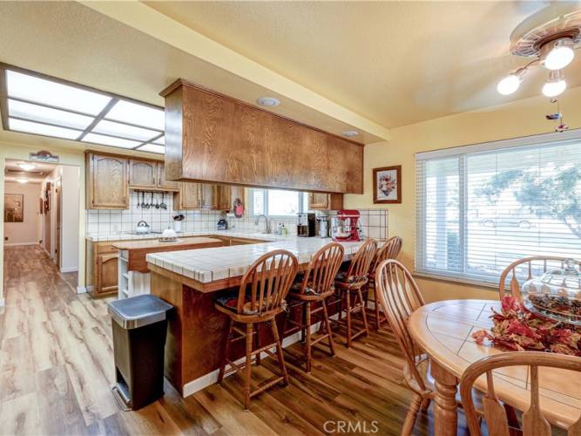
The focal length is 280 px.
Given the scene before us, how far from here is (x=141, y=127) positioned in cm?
290

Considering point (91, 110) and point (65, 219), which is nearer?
point (91, 110)

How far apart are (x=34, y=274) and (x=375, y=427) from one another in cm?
669

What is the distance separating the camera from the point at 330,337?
94.7 inches

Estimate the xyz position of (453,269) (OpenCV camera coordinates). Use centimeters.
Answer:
(170, 54, 301)

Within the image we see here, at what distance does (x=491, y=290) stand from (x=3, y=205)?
19.0 feet

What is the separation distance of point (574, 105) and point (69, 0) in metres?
3.42

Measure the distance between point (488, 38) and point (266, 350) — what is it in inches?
94.2

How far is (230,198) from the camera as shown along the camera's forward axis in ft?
18.3

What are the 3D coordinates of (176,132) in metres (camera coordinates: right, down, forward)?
(-0.80, -0.59, 1.98)

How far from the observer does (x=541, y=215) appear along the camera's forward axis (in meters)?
2.50

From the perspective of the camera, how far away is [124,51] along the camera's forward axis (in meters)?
1.54

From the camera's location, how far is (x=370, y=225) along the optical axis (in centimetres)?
363

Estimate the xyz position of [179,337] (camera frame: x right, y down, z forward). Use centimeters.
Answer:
(-76, 82, 193)

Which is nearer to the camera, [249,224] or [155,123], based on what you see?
[155,123]

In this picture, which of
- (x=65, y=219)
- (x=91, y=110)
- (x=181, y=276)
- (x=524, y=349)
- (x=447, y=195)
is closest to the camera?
(x=524, y=349)

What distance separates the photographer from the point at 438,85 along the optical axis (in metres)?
2.27

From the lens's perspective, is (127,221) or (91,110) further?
(127,221)

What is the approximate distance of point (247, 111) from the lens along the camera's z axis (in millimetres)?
2311

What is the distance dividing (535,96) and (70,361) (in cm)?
450

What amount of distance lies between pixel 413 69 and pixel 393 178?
1551 millimetres

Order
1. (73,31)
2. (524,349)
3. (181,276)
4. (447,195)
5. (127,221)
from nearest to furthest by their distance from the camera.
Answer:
(524,349), (73,31), (181,276), (447,195), (127,221)

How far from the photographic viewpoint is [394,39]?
1.66 m
